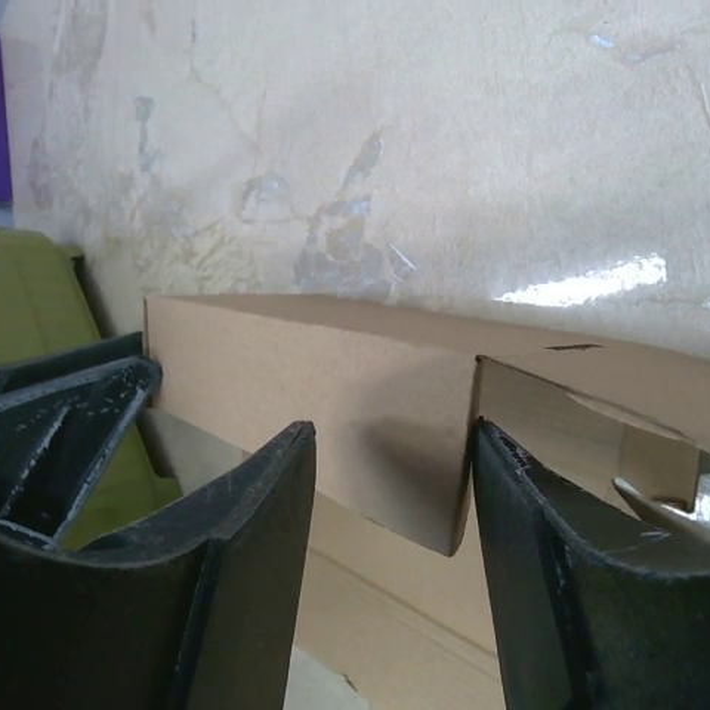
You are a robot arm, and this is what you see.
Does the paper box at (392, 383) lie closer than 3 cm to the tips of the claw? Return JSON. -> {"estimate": true}
